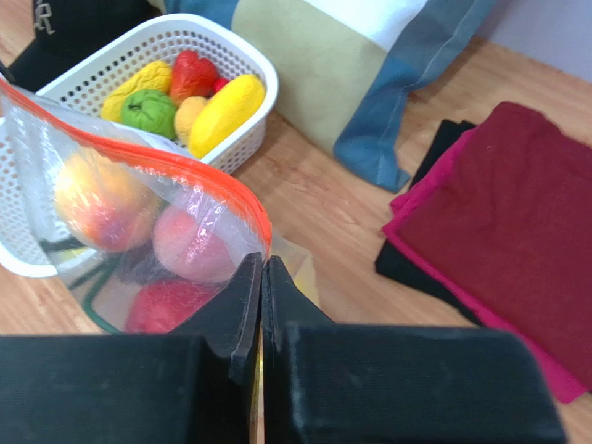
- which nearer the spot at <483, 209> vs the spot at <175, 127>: spot at <483, 209>
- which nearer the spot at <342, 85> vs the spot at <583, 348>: spot at <583, 348>
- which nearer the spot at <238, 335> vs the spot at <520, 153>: spot at <238, 335>
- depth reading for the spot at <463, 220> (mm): 402
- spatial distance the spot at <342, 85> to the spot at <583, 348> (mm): 323
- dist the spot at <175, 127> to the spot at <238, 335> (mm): 447
